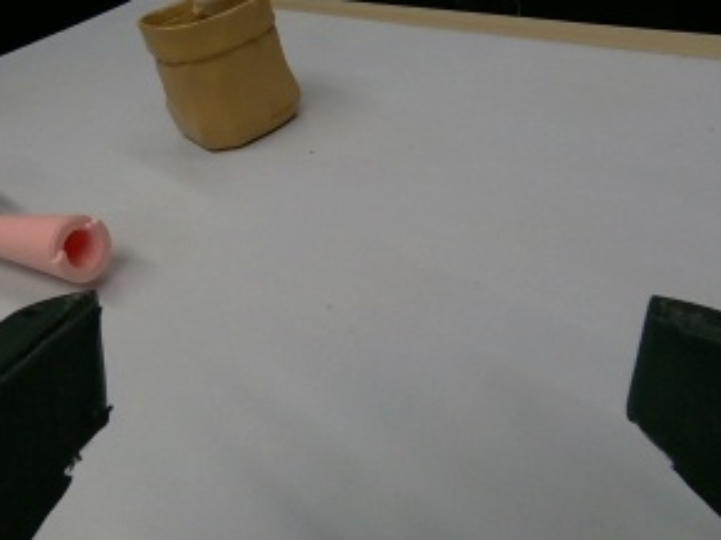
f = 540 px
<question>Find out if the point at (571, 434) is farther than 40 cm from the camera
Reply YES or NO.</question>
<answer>NO</answer>
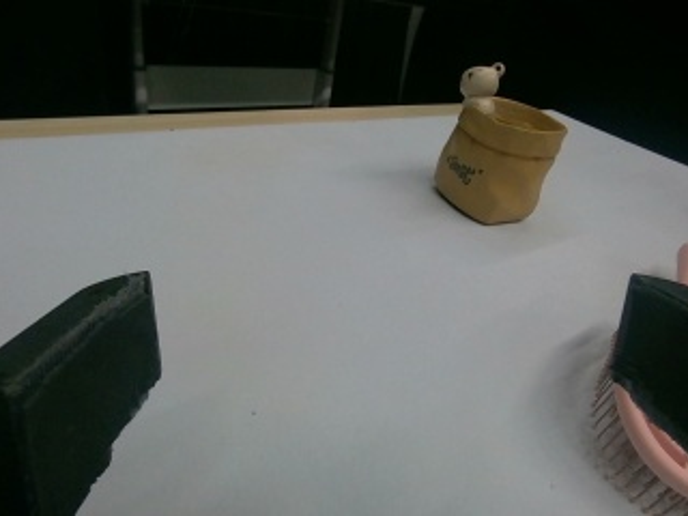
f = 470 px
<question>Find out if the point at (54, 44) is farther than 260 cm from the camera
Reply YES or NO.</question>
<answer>NO</answer>
